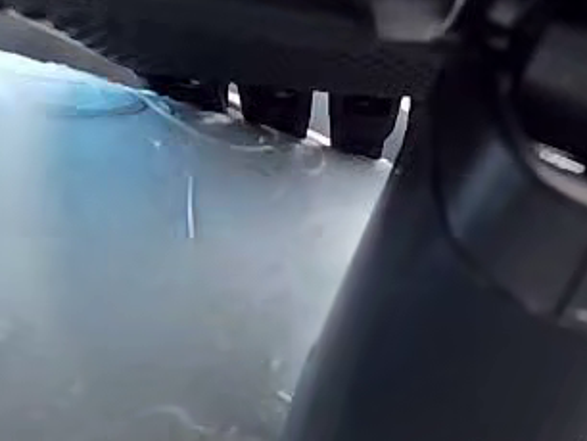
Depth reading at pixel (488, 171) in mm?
The camera is 51 millimetres from pixel (488, 171).

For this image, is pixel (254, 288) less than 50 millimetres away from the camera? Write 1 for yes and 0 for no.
0

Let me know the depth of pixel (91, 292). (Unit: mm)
Pixel (91, 292) sits about 87 millimetres away.

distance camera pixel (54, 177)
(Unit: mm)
Around 87 millimetres.

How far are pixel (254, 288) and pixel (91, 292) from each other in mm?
It's about 24 millimetres.

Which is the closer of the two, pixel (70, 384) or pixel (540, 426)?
Pixel (540, 426) is closer.

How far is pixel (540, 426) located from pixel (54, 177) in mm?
approx 71 millimetres

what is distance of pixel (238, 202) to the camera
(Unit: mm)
That's 98 millimetres.

